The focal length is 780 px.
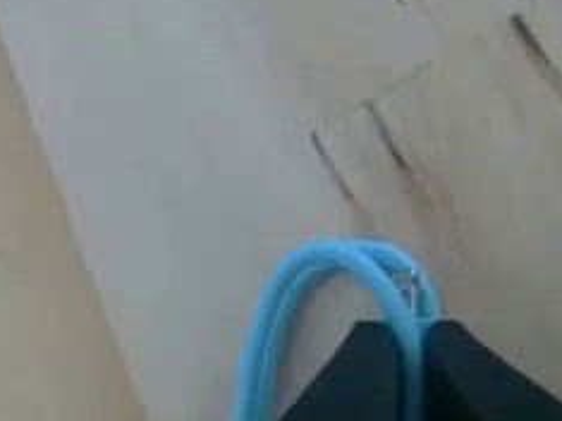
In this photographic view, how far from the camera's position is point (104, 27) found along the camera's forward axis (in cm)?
11.5

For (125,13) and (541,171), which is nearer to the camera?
(541,171)

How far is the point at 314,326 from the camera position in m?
0.099

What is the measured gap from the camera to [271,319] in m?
0.099

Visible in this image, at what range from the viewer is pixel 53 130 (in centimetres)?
11.4

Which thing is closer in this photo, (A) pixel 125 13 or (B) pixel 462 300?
(B) pixel 462 300

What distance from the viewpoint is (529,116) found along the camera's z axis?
93mm

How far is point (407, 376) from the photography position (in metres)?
0.092

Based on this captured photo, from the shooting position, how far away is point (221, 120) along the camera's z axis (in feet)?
0.348

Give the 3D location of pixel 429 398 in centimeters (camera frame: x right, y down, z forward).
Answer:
(1.8, 2.2, 9.0)

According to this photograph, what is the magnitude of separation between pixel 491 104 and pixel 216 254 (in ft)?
0.131

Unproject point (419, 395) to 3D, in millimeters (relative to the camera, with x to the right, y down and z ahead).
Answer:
(17, 22, 92)

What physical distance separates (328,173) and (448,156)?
0.015 m

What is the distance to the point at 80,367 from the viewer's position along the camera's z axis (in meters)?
0.105

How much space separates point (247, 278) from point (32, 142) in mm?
39

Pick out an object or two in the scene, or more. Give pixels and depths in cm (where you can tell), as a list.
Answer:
- light blue rubbery cable [410, 369]
- pale wooden plank tabletop [168, 80]: 11.0 cm
